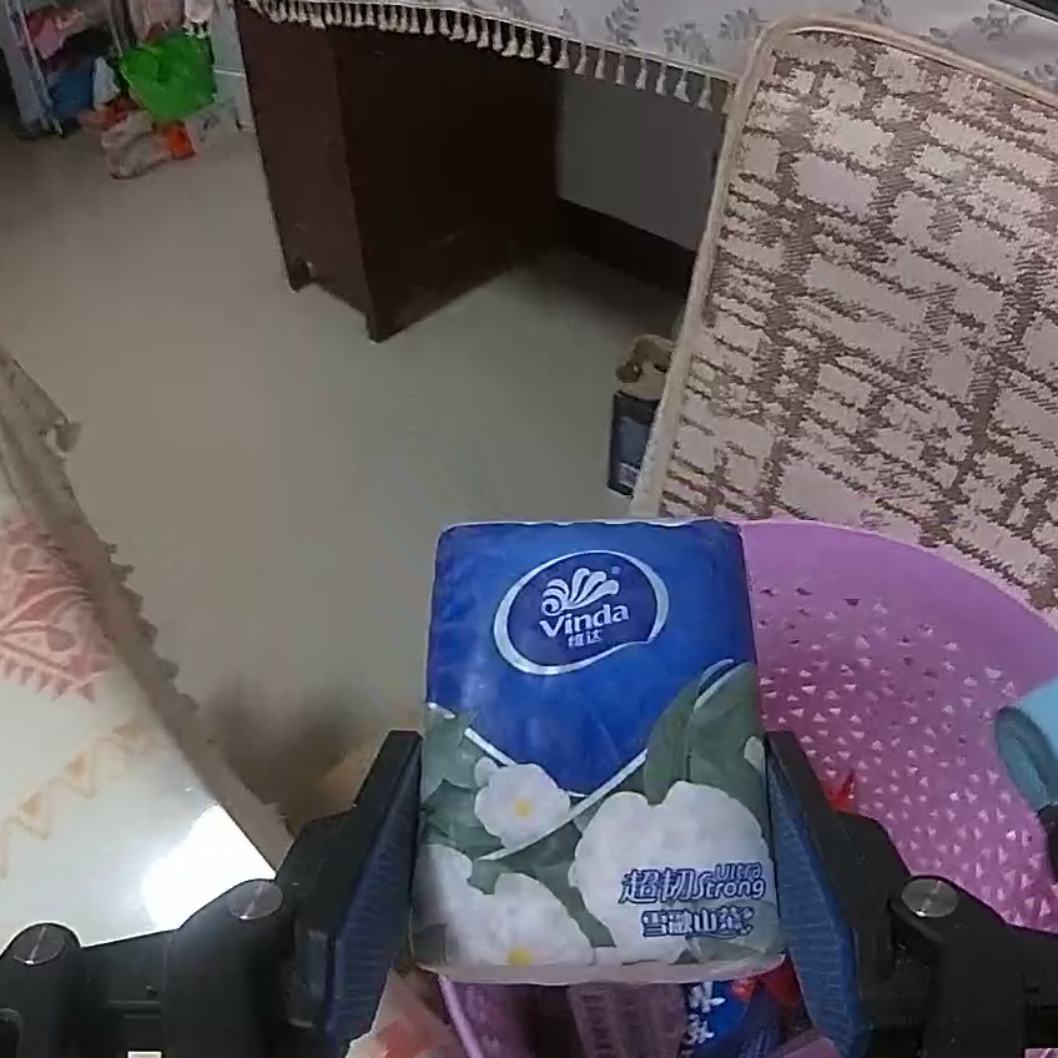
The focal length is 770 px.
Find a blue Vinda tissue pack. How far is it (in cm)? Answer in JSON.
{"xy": [595, 747], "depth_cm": 10.6}
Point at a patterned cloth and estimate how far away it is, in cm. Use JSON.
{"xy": [976, 326], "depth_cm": 34.5}
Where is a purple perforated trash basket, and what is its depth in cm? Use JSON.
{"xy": [893, 658], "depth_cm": 26.2}
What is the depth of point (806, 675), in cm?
28.3
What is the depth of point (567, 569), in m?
0.121
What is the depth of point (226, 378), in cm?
145.5
